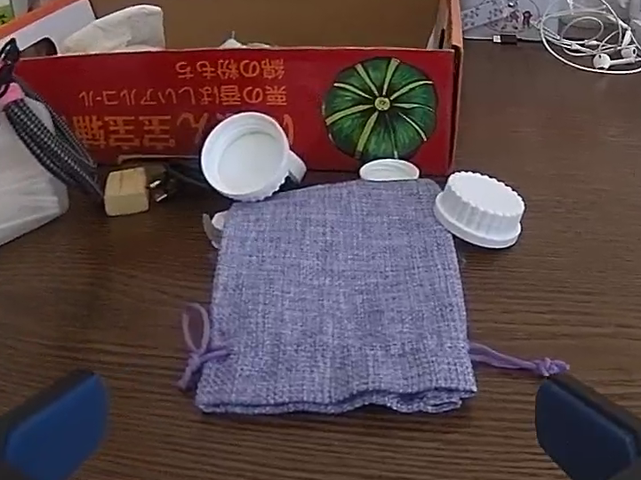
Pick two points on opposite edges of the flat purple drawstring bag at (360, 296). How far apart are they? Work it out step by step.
Actual size ≈ 9.7 cm
Edge pixels: (210, 298), (464, 295)
Apparent size = √((464 - 210)² + (298 - 295)²) = 254 px
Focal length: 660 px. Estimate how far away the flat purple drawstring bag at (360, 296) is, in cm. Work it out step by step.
Depth = focal length · actual size / apparent size = 660 · 9.7 / 254 = 25.2 cm
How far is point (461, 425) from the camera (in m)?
0.203
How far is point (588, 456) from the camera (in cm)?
10.0
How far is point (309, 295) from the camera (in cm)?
25.3
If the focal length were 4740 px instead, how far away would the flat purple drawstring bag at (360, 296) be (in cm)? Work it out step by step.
Depth = focal length · actual size / apparent size = 4740 · 9.7 / 254 = 181.0 cm
